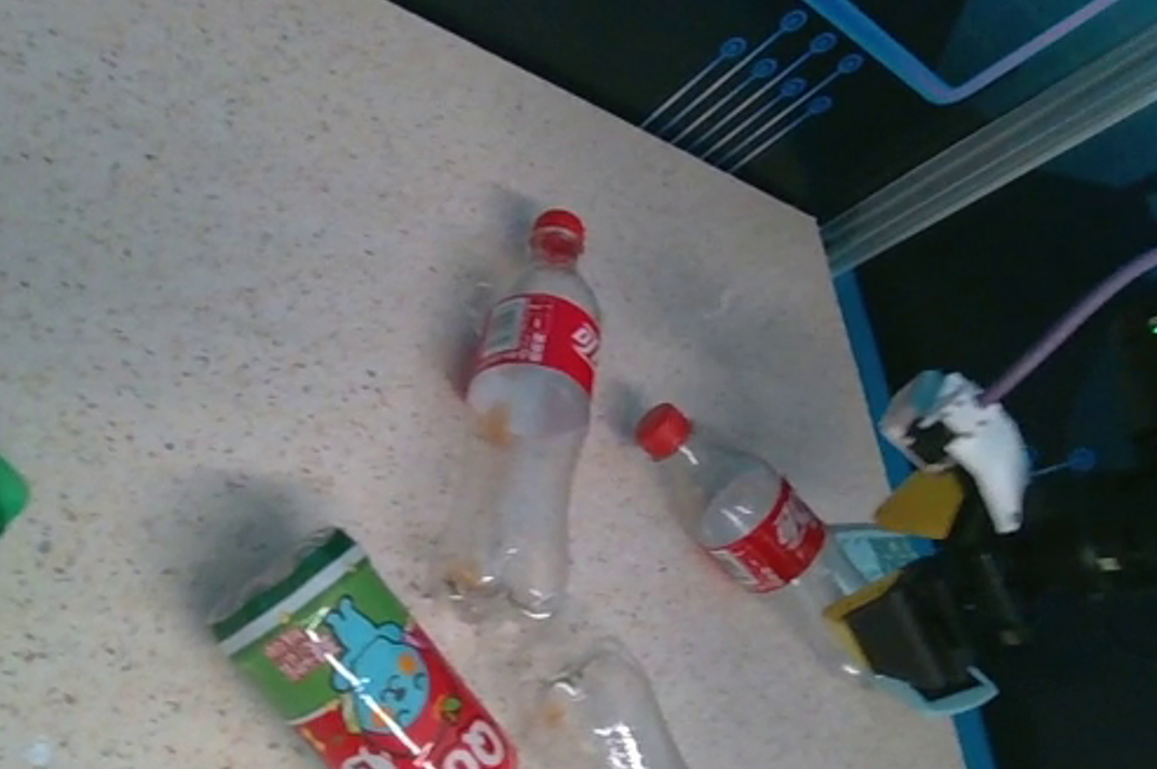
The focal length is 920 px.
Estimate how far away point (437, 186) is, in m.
0.517
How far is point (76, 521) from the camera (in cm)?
33.0
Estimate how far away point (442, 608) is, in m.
0.426
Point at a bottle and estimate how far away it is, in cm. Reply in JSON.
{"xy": [505, 554], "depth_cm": 39.4}
